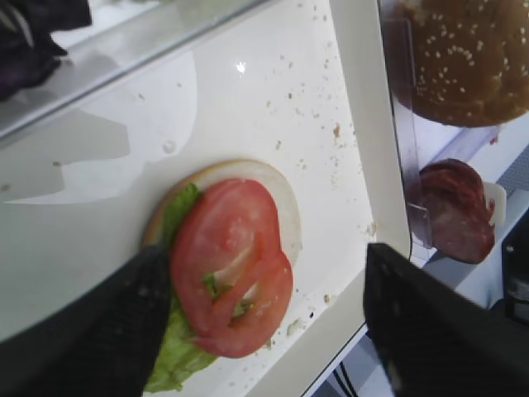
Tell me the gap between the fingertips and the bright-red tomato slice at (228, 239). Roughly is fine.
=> Distance is 6 cm.
